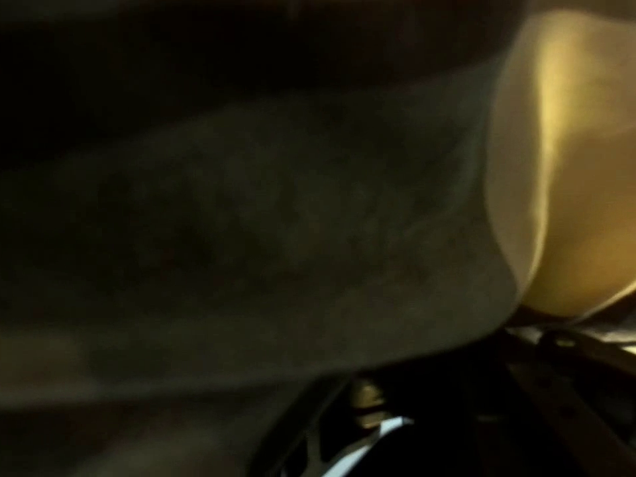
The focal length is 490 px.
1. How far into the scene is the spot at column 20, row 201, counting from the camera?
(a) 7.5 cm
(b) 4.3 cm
(a) 7.5 cm
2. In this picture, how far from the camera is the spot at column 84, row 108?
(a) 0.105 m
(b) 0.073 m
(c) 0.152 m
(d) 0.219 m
(b) 0.073 m
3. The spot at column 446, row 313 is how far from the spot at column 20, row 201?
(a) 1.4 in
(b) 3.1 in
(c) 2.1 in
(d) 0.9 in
(b) 3.1 in
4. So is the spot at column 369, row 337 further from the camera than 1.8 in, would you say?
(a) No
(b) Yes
(b) Yes
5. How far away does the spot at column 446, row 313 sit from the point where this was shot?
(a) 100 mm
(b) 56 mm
(a) 100 mm
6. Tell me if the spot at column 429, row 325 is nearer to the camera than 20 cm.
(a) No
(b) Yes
(b) Yes
